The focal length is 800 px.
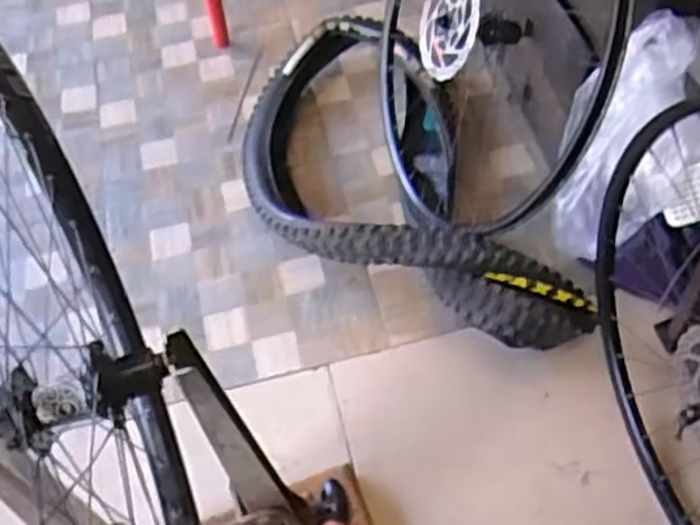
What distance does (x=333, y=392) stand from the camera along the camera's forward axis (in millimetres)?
1150

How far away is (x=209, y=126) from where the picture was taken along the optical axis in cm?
149.2

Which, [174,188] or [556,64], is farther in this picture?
[174,188]

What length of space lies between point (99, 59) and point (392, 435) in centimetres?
101.0

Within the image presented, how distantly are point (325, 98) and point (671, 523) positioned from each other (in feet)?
3.041

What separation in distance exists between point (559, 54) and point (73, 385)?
88.2 cm

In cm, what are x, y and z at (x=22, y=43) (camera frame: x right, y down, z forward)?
(-67.2, -45.0, 166.8)

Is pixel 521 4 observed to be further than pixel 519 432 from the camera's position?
Yes

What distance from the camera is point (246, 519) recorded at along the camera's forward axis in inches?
32.35

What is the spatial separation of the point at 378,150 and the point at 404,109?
8.6cm

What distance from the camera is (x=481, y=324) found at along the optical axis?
110.4cm

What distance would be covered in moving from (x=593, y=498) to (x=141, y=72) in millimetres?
1148

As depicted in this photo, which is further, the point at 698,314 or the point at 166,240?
the point at 166,240

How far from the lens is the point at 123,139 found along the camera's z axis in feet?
4.862

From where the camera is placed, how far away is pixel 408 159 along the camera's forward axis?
1.331 meters

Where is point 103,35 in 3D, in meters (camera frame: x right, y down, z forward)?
(-0.508, -0.468, 1.671)

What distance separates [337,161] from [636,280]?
550 millimetres

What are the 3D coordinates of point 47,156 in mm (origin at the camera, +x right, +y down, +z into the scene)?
(-281, -99, 755)

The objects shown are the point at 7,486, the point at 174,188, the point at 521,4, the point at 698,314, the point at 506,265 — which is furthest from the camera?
the point at 174,188

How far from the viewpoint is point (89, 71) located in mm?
1604

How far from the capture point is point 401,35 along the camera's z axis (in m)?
1.438

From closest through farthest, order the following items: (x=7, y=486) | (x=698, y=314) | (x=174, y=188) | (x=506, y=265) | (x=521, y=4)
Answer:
(x=7, y=486)
(x=698, y=314)
(x=506, y=265)
(x=521, y=4)
(x=174, y=188)

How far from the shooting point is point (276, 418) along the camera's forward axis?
1134mm
